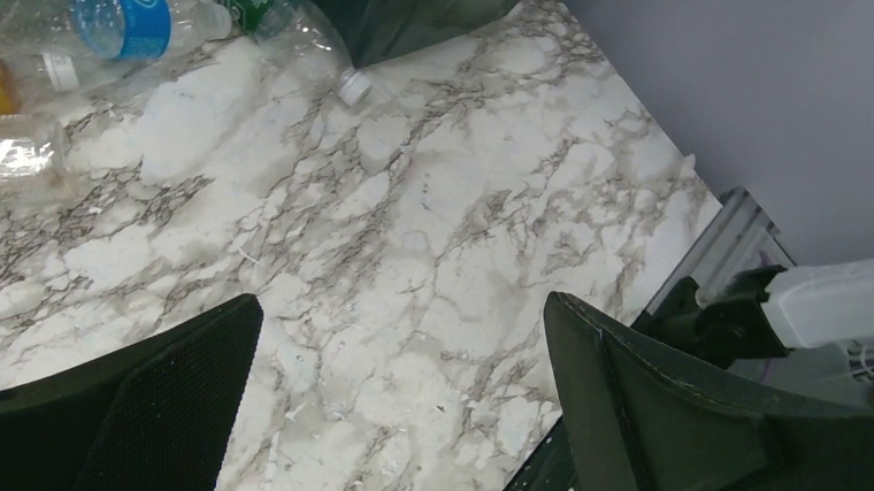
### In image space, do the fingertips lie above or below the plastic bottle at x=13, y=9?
below

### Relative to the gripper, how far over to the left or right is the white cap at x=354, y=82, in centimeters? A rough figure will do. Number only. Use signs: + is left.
6

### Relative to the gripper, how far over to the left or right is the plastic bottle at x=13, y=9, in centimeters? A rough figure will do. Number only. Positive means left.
27

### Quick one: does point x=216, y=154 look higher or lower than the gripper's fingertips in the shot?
higher

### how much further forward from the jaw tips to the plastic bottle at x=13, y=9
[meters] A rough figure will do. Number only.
0.26

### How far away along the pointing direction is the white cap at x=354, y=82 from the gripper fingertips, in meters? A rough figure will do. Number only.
0.34

